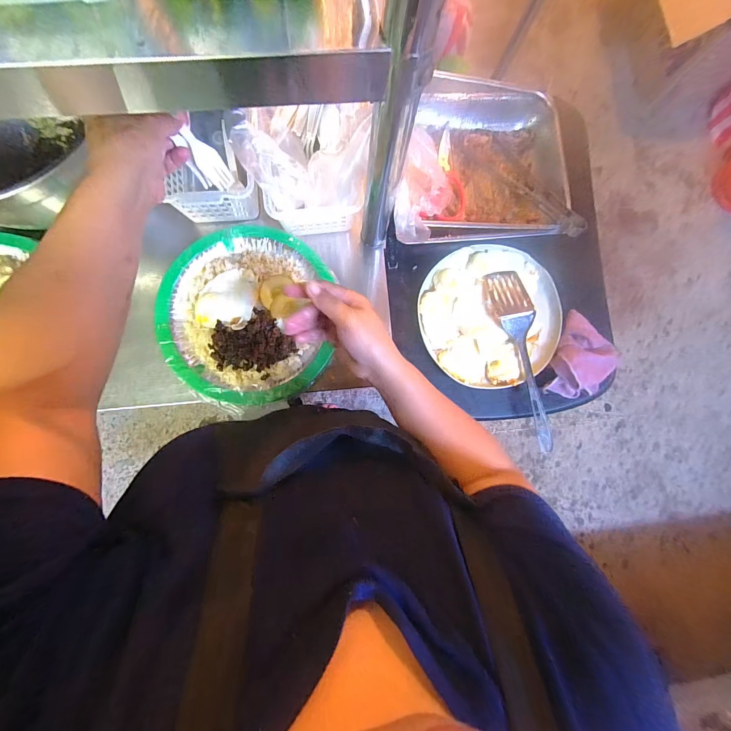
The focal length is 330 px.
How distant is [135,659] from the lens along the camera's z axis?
140mm

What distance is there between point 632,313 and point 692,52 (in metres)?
0.976

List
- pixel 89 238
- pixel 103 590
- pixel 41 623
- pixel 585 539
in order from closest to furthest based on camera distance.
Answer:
pixel 41 623, pixel 103 590, pixel 89 238, pixel 585 539

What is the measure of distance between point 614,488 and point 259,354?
1.616m

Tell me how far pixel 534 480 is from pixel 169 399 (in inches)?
52.57

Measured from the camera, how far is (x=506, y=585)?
20.2cm

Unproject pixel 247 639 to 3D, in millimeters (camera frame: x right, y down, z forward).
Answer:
(-55, 128, 154)

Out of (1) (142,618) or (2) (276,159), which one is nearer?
(1) (142,618)

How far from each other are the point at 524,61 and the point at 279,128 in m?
1.522

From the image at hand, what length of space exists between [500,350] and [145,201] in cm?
53.8

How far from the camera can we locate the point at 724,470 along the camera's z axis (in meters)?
1.519

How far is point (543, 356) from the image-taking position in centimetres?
59.6

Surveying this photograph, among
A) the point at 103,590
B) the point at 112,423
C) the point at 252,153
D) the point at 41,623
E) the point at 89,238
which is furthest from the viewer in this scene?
the point at 112,423

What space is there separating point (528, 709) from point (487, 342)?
0.492 metres

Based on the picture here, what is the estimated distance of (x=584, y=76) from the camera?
1.468 m

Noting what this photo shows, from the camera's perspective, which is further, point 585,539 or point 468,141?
point 585,539

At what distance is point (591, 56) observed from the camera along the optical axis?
1.444 meters

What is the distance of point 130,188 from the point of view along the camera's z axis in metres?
0.297

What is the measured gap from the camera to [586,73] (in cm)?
146.3

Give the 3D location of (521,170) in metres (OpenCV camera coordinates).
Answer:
(0.288, -0.360, 0.612)

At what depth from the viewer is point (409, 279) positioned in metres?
0.589

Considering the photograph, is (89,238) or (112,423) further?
(112,423)

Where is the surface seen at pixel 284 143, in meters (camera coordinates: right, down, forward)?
(-0.115, -0.315, 0.471)
